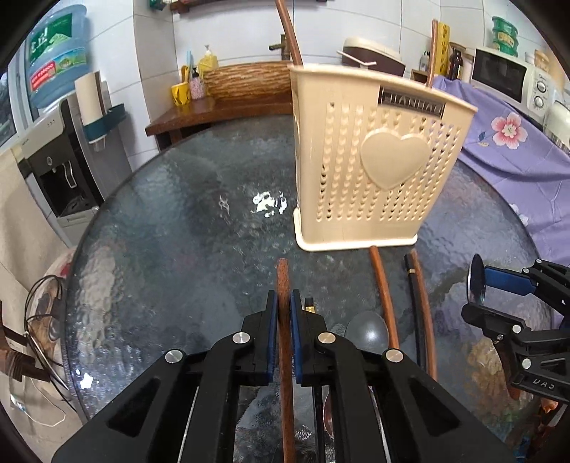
Prompt: Of the cream perforated utensil holder at pixel column 377, row 160 and the brown wooden chopstick at pixel column 285, row 356, which sits deeper in the scene?
Response: cream perforated utensil holder

Prompt: Of the spot at pixel column 376, row 307 and the spot at pixel column 337, row 261, which sits deeper in the scene?
Response: spot at pixel column 337, row 261

Prompt: Of the spot at pixel column 354, row 315 and the spot at pixel column 156, row 178, which sits deeper in the scene?
Response: spot at pixel column 156, row 178

Prompt: Of the spot at pixel column 114, row 188 and the spot at pixel column 312, row 87, which sits deeper in the scene?
Response: spot at pixel column 114, row 188

Prompt: Quick one: depth of the spot at pixel column 342, row 258? Answer in millimetres.
Response: 201

Prompt: How far apart are the cream perforated utensil holder at pixel column 377, row 160 and the spot at pixel column 114, row 188 in real space, point to point? Answer in millimetres.
Response: 894

